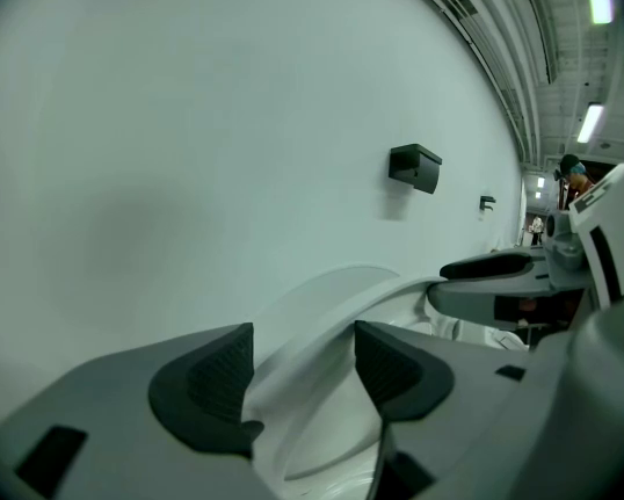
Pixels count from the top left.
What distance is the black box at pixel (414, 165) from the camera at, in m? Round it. It's roughly 0.45 meters from the lens.
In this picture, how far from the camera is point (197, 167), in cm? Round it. 30 centimeters or so.
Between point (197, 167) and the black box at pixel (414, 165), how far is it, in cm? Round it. Around 57 centimeters, point to point.
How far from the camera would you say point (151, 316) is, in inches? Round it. Approximately 13 inches.
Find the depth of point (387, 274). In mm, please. 208 millimeters.
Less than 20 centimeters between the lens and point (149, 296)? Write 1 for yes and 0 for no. 0
